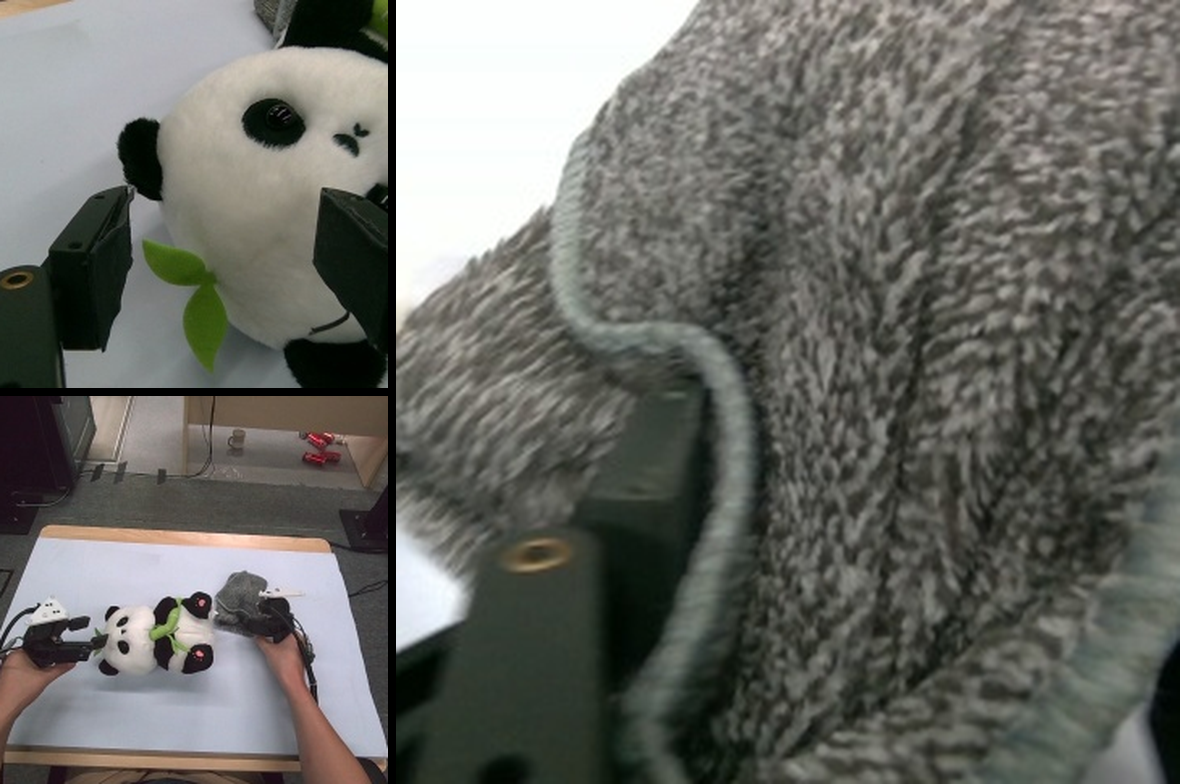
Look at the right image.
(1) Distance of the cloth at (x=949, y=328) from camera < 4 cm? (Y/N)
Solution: N
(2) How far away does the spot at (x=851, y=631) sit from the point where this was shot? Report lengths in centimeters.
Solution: That's 7.0 cm.
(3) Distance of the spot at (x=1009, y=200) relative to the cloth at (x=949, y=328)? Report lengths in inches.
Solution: Somewhere around 0.5 in.
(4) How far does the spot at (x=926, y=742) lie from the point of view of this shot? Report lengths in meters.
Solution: It's about 0.063 m away.
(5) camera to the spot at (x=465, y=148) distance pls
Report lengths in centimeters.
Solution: That's 17.0 cm.
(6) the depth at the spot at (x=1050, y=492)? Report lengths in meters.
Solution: Somewhere near 0.065 m.
